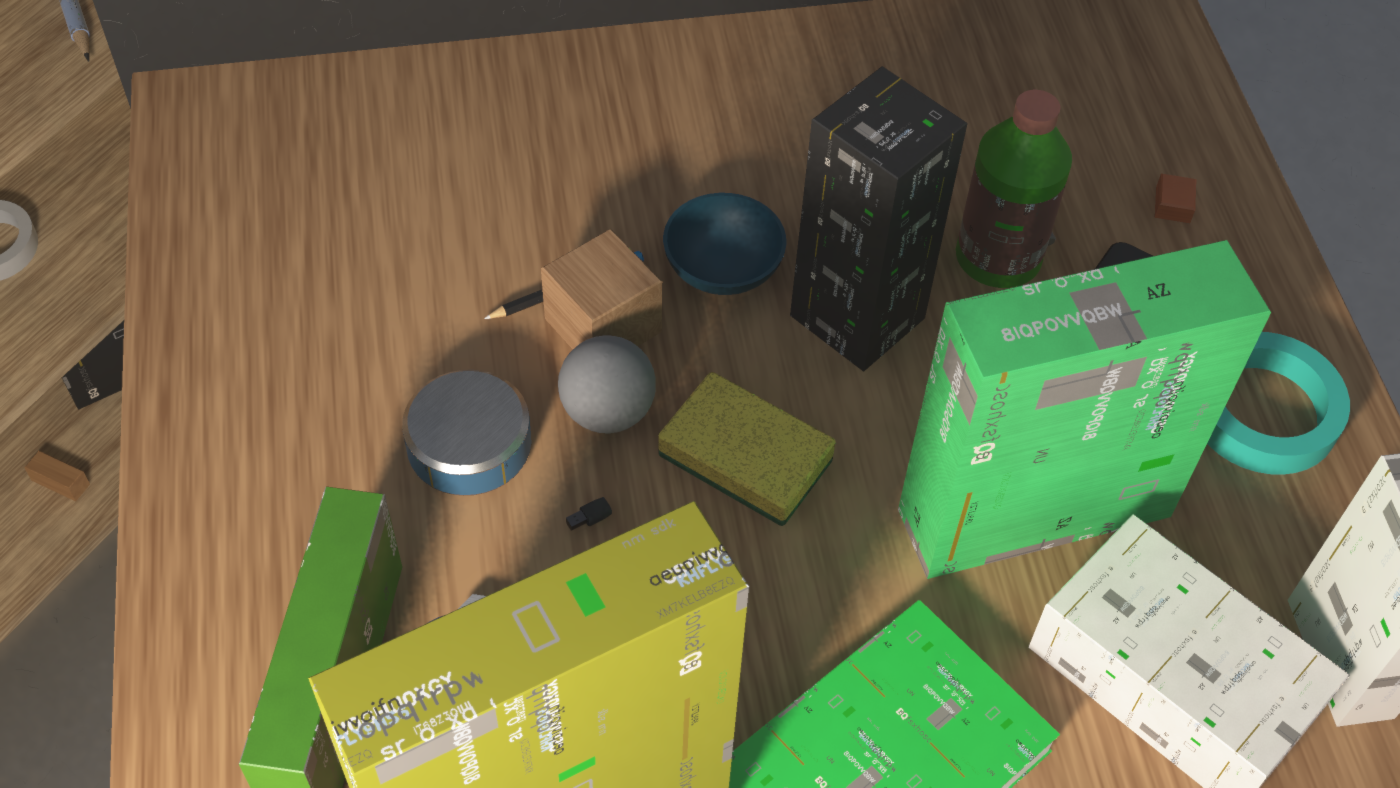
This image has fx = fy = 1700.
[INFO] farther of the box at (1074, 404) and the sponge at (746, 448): The sponge
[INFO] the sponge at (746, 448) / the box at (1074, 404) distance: 0.246 meters
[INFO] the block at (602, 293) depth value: 1.172 meters
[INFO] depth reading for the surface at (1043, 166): 1.167 meters
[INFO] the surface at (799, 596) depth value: 1.109 meters
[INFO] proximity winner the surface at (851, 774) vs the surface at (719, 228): The surface at (851, 774)
